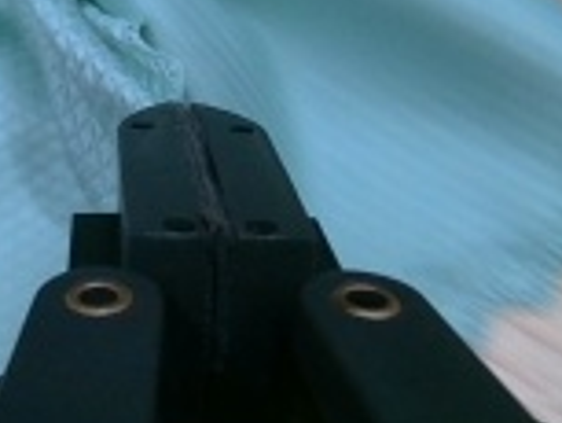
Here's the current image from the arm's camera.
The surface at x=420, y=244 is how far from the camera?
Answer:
11.9 cm
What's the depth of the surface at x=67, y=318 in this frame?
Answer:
6.7 cm
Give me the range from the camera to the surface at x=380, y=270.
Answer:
11.6 cm
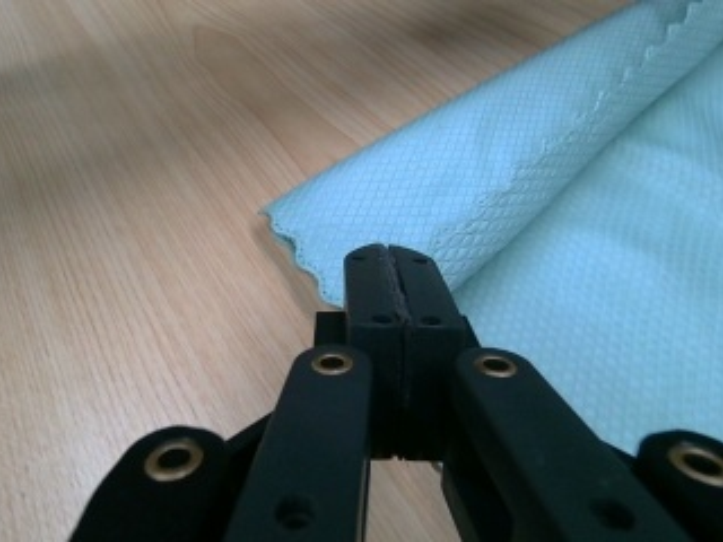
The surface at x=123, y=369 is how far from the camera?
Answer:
13.1 cm
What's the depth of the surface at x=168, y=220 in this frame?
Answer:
16.3 cm
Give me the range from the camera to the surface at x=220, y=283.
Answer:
14.7 cm
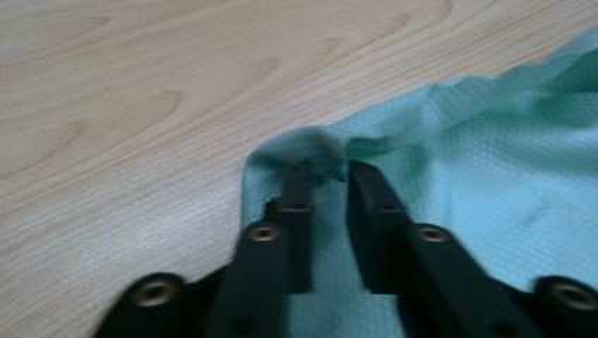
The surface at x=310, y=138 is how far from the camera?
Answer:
10.4 cm
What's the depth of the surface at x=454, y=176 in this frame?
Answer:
11.5 cm
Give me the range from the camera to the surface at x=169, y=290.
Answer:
6.0 cm
